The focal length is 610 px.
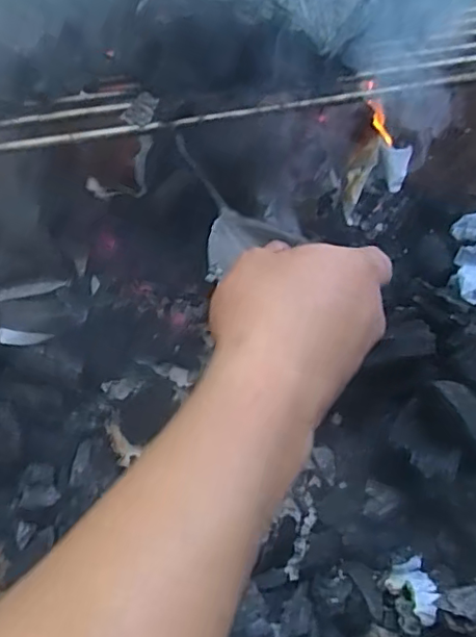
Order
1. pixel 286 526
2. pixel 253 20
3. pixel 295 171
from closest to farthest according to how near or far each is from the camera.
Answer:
pixel 253 20
pixel 286 526
pixel 295 171

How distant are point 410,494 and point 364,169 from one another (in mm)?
239

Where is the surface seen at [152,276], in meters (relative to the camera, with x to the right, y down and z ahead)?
(-0.067, -0.033, 0.479)

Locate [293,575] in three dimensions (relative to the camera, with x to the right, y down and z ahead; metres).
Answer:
(0.036, 0.165, 0.394)

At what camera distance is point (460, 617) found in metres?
0.35

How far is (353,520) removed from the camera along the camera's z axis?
1.311 ft

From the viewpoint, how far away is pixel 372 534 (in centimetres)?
39.7

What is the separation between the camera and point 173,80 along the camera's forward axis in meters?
0.35

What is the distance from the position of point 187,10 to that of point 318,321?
186 millimetres

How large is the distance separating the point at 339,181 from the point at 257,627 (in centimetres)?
30.2

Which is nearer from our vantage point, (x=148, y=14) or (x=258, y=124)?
(x=148, y=14)

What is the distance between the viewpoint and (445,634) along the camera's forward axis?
0.36 metres

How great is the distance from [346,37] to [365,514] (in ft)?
0.95

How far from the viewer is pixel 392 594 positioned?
0.38 metres

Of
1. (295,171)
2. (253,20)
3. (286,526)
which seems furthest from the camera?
(295,171)

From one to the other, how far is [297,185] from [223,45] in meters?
0.15

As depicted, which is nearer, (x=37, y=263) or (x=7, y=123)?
(x=7, y=123)

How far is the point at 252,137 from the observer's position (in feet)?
1.47

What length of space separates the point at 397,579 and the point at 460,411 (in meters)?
0.11

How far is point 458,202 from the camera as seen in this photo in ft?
1.82

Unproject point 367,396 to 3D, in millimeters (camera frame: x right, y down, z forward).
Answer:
(93, 56, 436)

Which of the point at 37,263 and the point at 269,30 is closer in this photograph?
the point at 269,30

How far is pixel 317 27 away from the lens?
0.33m
